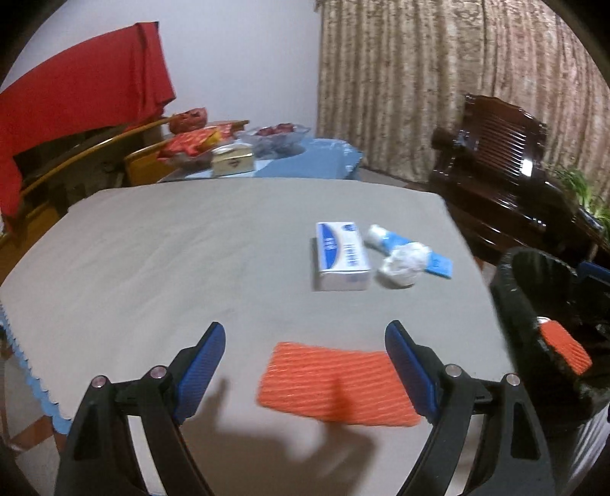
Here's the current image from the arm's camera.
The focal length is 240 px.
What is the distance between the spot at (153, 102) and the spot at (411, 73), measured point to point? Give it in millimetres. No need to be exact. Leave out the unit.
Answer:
2001
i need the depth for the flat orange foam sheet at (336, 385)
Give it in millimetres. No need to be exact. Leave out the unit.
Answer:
170
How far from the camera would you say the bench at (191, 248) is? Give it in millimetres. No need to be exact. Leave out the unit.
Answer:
338
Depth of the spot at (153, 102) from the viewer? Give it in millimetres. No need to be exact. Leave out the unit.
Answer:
836
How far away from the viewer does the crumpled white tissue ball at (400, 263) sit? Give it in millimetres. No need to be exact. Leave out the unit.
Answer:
251
